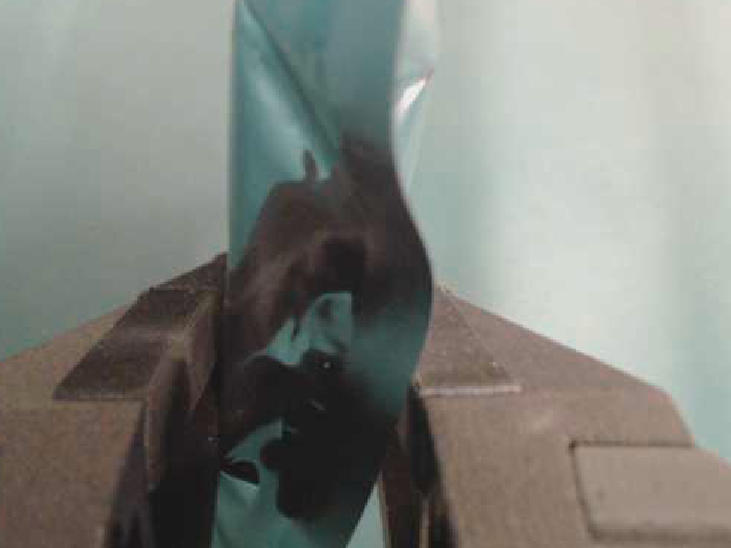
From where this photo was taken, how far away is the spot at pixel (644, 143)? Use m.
0.206 m
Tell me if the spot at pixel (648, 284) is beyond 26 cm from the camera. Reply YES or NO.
NO
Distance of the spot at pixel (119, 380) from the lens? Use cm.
9.3 cm
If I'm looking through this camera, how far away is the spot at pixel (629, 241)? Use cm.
19.5 cm
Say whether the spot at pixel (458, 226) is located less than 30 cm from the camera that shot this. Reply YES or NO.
YES
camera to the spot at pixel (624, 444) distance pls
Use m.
0.085 m
